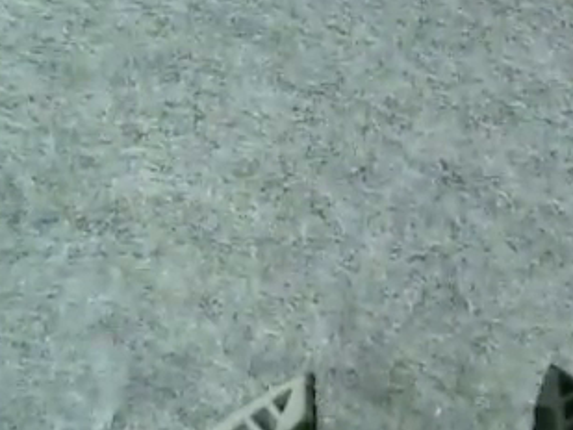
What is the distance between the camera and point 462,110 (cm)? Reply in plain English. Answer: In camera coordinates, point 462,110 has a depth of 29.9 cm.
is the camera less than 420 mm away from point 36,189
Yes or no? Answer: Yes
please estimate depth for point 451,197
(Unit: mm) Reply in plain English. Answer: From the viewpoint of this photo, point 451,197 is 270 mm away.
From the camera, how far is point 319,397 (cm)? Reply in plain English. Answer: The z-distance from the camera to point 319,397 is 21.1 cm.
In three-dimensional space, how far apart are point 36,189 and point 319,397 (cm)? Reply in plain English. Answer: In the real scene, point 36,189 and point 319,397 are separated by 9.5 cm, point to point.
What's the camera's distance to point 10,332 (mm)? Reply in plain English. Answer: From the viewpoint of this photo, point 10,332 is 209 mm away.
